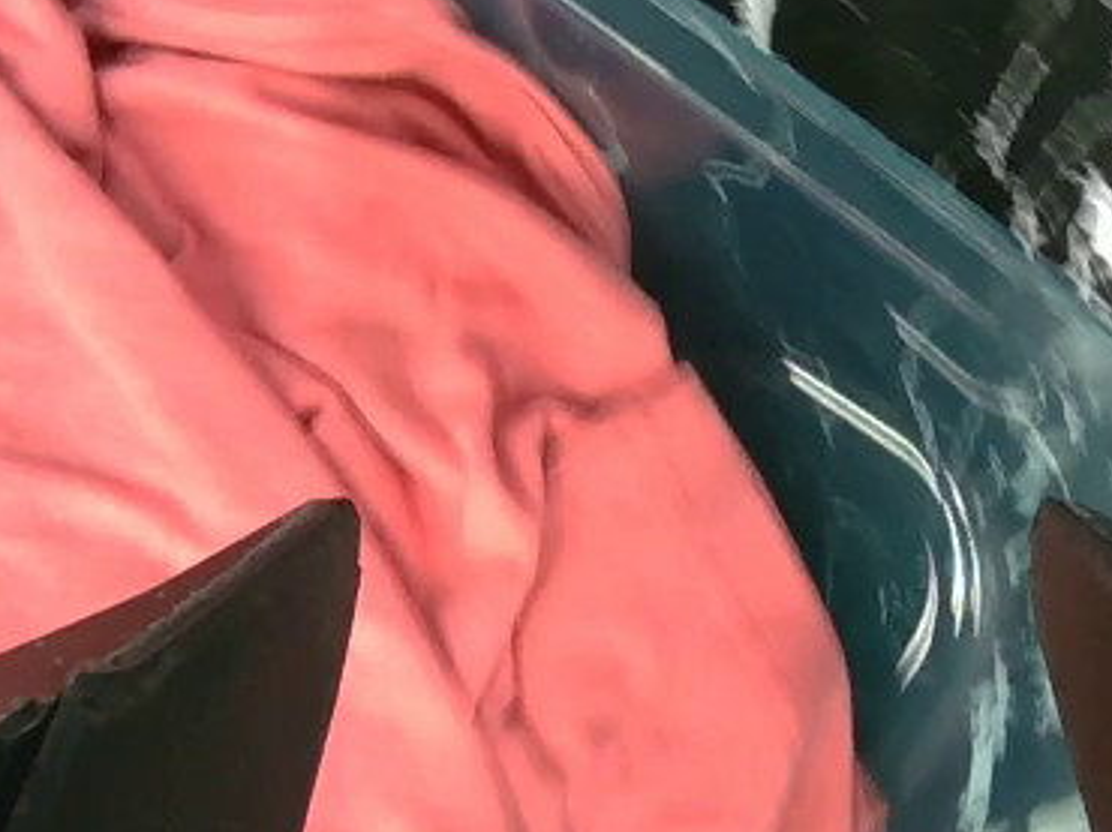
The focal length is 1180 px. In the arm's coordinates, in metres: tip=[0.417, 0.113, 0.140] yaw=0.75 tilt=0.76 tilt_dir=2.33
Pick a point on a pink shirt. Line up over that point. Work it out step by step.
Pink shirt: at (184, 241)
Spot straight below the gripper: (699, 413)
Gap right in the picture ~ -0.100 m
Gap up in the picture ~ 0.036 m
Picture right, in the arm's axes = (cos(yaw), sin(yaw)) = (cos(0.75), sin(0.75)) = (0.732, 0.682)
Picture up, in the arm's axes = (-sin(yaw), cos(yaw)) = (-0.682, 0.732)
Move = gap right * picture right + gap up * picture up = -0.100 * (0.732, 0.682) + 0.036 * (-0.682, 0.732) = (-0.098, -0.042) m
Target = tip + move = (0.417, 0.113) + (-0.098, -0.042) = (0.319, 0.071) m
Distance to move = sqrt((-0.098)**2 + (-0.042)**2) = 0.107 m
Lined up to begin with (within 0.02 m)? 0.107 >= 0.02, so no
